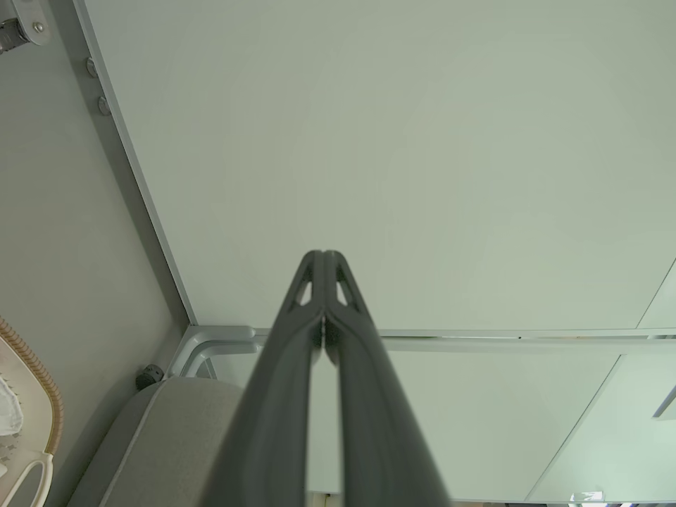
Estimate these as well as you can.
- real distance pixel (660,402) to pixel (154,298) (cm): 145
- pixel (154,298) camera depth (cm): 86
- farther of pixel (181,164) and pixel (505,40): pixel (181,164)
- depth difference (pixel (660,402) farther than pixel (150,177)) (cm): 35
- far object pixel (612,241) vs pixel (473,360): pixel (473,360)
